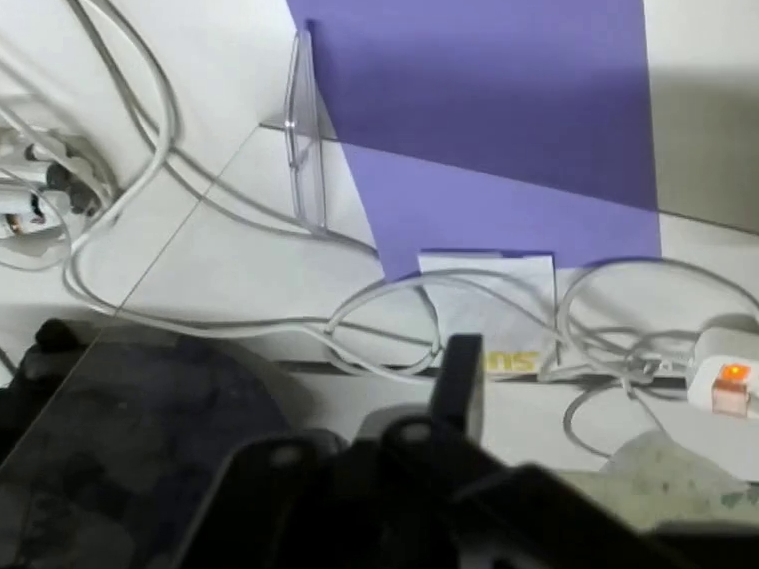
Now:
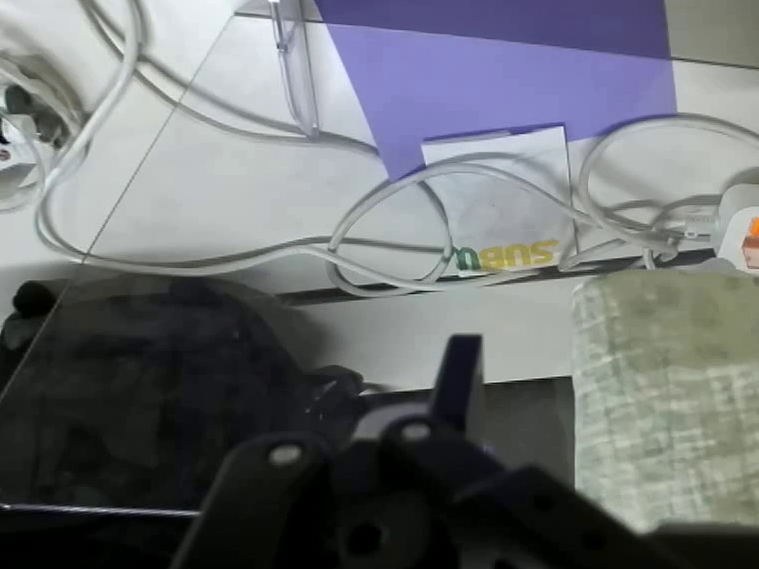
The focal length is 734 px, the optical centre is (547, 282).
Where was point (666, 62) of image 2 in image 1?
[653, 214]
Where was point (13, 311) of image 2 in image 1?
[34, 344]
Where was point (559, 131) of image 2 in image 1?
[548, 260]
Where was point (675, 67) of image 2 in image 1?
[662, 219]
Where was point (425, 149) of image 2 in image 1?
[421, 259]
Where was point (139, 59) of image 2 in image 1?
[170, 151]
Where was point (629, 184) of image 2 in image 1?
[611, 311]
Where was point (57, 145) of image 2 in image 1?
[89, 214]
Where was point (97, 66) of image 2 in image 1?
[132, 152]
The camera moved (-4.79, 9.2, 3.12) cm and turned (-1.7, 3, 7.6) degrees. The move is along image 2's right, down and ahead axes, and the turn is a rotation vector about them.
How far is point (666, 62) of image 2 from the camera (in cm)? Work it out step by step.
Same point in image 1: (653, 214)
Lens distortion: small
Without the rotation = (653, 214) rotated by (1.7, -3, -7.6) degrees = (603, 182)
Disparity in y = 182 − 62 = 120 px
Pixels from centre = 182 − 282 = -100 px
Depth = (focal length × move down − pixels from centre × move ahead) ÷ disparity = (734 × 9.2 − (-100) × 3.12) ÷ 120 = (6752.8 − (-312)) ÷ 120 = 7064.8 ÷ 120 = 58.9 cm
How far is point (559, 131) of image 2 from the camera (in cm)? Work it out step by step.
Same point in image 1: (548, 260)
Lens distortion: small
Without the rotation = (548, 260) rotated by (1.7, -3, -7.6) degrees = (505, 241)
Disparity in y = 241 − 131 = 110 px
Pixels from centre = 241 − 282 = -41 px
Depth = (focal length × move down − pixels from centre × move ahead) ÷ disparity = (734 × 9.2 − (-41) × 3.12) ÷ 110 = (6752.8 − (-127.92)) ÷ 110 = 6880.72 ÷ 110 = 62.6 cm
